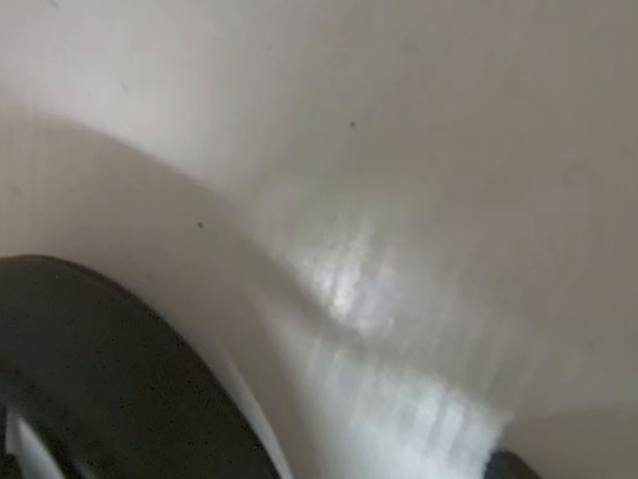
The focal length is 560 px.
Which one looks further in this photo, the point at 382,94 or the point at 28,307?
the point at 28,307

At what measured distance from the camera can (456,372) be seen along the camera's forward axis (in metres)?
0.110

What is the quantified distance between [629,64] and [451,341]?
51 mm

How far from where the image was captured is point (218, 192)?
0.114 meters

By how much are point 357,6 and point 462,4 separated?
0.017 metres

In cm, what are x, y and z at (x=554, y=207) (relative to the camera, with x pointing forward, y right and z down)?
(9.4, 3.6, -0.5)

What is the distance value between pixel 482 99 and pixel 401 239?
27mm

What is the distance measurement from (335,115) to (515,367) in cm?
5.1

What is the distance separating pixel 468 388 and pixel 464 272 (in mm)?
21

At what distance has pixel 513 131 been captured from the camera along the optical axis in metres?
0.092

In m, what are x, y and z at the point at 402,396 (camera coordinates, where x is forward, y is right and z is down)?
(0.115, 0.015, 0.027)

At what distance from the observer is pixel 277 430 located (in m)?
0.128

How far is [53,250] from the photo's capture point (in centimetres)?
13.4

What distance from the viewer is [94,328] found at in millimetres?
120

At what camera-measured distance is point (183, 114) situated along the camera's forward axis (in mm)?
110

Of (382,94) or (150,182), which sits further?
(150,182)

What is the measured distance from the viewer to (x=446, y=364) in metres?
0.110

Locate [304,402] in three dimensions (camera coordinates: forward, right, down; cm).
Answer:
(12.4, -0.4, 3.1)

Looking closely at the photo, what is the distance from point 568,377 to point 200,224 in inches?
2.82

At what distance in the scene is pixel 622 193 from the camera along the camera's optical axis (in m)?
0.090

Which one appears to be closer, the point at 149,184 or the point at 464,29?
the point at 464,29
